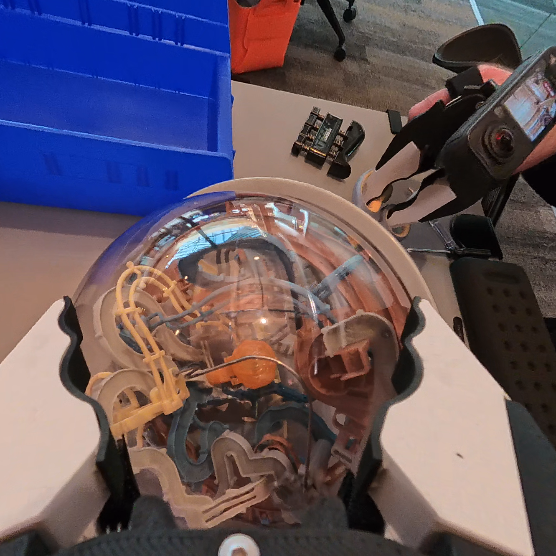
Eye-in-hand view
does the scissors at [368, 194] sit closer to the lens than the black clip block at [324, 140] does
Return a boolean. True
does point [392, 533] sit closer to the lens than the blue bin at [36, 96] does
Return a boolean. True
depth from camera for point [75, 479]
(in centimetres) Somewhere near 5.5 cm.
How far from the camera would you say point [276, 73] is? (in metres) Approximately 1.814 m.
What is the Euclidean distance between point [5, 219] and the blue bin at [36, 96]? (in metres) roughly 0.157 m
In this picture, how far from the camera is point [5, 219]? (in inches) Approximately 11.5 in.
